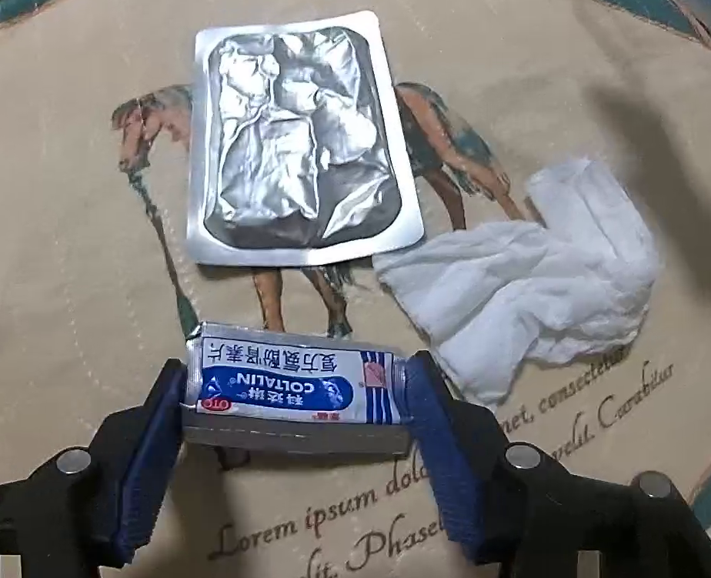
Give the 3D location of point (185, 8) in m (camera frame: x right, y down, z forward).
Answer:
(-0.066, -0.113, 0.158)

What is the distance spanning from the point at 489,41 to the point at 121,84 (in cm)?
14.4

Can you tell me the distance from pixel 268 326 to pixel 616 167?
5.38 inches

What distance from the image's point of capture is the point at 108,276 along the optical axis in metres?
0.129

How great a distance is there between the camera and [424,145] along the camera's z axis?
0.150 meters

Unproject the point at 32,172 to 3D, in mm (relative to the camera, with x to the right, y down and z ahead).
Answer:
(-112, -40, 134)

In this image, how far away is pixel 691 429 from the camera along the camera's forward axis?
129 millimetres

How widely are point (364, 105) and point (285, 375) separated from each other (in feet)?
0.281

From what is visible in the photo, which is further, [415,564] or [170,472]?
[415,564]

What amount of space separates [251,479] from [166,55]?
0.490 ft

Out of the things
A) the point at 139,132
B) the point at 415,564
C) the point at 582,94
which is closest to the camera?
the point at 415,564

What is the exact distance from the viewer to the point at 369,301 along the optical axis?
135mm

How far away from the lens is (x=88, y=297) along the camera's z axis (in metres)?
0.126

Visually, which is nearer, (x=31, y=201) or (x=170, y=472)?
(x=170, y=472)

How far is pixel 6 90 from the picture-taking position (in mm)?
140

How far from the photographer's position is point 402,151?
0.141 m

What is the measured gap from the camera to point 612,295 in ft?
0.405
